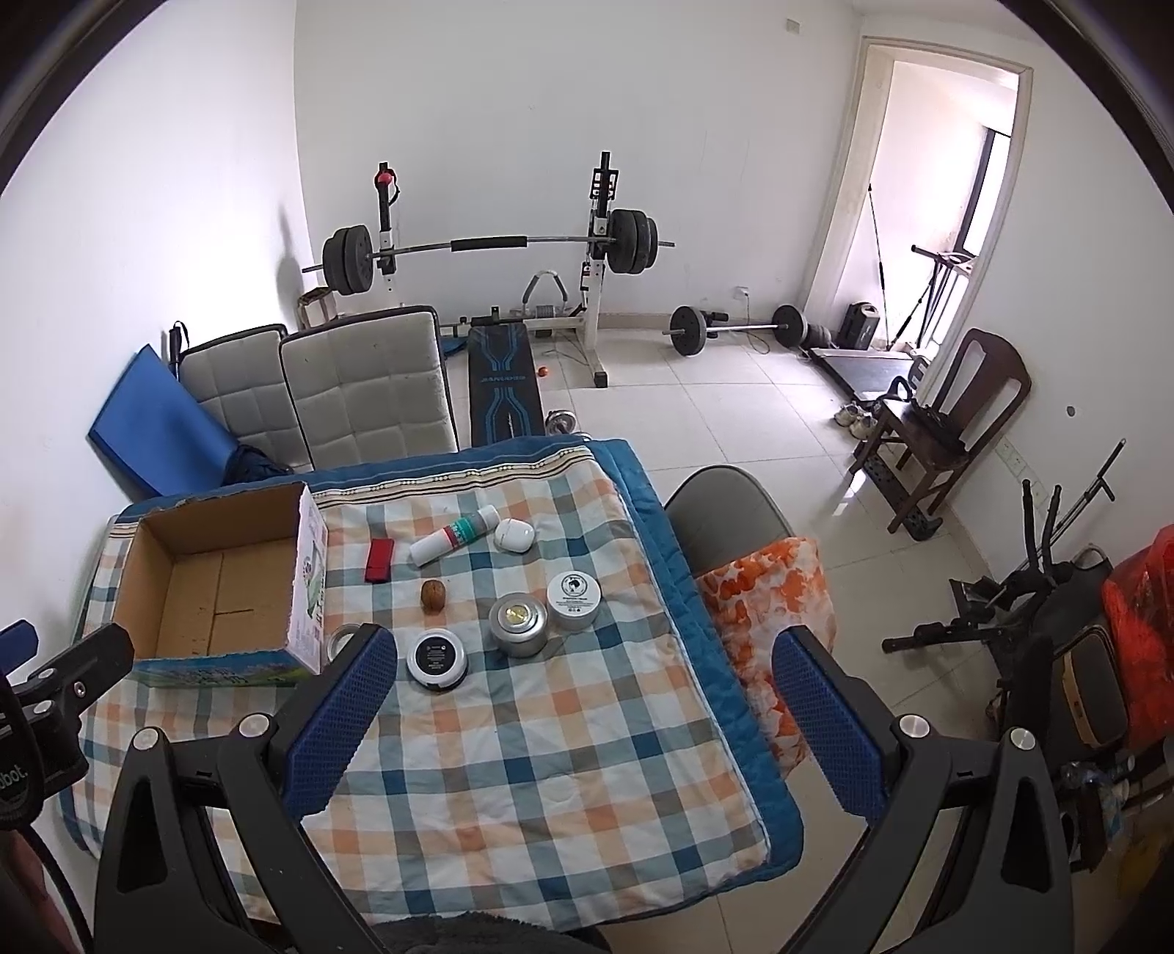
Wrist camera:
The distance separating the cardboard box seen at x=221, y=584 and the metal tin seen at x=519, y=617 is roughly 49 centimetres.
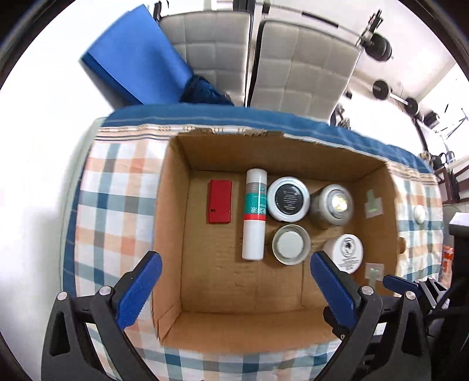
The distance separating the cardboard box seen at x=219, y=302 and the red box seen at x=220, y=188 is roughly 19 centimetres.
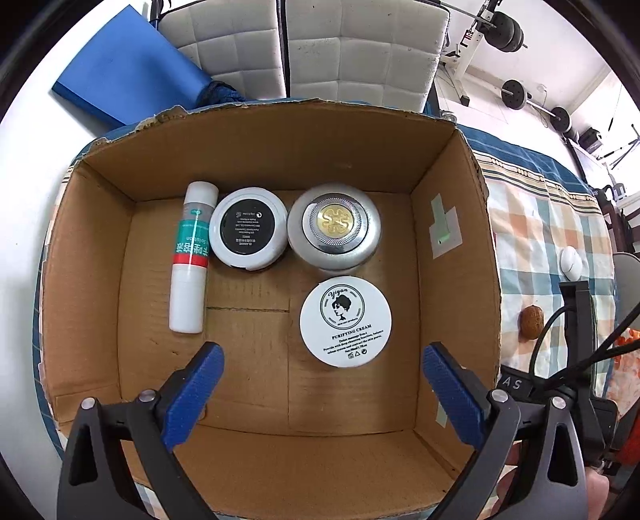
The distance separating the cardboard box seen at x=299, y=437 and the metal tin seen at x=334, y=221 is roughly 19 centimetres.
